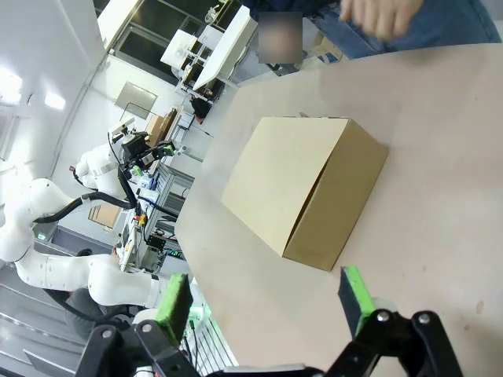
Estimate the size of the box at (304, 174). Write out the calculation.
Actual size ~ 18.1 cm
Endpoints: (269, 246), (333, 118)
Size in pixels = sqrt((333 - 269)**2 + (246 - 118)**2) = 143 px
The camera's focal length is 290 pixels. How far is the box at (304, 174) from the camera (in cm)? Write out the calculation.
Distance = focal length * actual size / size in pixels = 290 * 18.1 / 143 = 36.7 cm
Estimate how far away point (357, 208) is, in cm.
35.3
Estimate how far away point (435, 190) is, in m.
0.27
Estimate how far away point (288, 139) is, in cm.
41.3
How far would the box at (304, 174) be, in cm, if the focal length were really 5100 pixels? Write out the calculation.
Distance = focal length * actual size / size in pixels = 5100 * 18.1 / 143 = 645.5 cm
